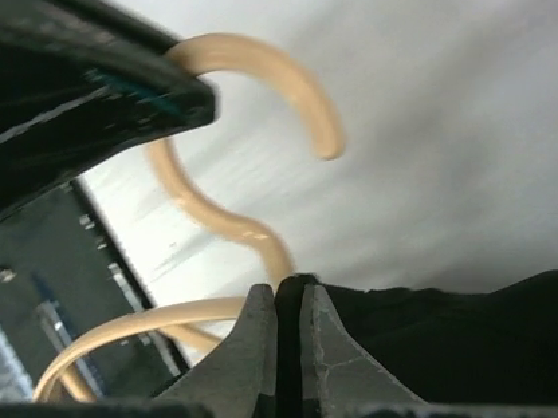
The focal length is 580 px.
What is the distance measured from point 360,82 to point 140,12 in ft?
0.412

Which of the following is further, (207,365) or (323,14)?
(323,14)

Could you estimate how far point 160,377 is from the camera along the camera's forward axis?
0.342 meters

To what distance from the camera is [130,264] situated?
34.0 cm

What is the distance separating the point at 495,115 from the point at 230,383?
194mm

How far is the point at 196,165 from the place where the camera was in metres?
0.307

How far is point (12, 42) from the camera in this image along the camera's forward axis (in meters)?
0.118

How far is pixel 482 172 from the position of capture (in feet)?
0.801

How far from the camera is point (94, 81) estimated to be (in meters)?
0.144

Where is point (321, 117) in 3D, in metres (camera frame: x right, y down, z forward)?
(0.011, -0.024, 0.154)

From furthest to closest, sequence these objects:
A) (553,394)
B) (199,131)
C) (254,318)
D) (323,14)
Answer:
1. (199,131)
2. (323,14)
3. (553,394)
4. (254,318)

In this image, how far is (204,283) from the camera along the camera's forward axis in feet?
1.047

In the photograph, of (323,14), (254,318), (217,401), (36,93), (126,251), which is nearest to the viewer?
(217,401)

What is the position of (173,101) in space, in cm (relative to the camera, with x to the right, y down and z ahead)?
(-2.8, -2.9, 15.9)

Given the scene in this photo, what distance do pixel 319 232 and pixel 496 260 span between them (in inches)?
3.26

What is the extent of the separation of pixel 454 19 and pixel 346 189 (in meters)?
0.087

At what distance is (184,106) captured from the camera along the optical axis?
0.533 feet

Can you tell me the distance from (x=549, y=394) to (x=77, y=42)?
0.200m

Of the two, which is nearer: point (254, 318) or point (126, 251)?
point (254, 318)

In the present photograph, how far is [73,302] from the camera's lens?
14.22 inches

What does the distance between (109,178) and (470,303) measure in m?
0.209

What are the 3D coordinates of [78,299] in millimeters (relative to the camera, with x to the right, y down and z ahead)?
(-123, 56, 359)

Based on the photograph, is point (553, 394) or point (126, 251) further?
point (126, 251)
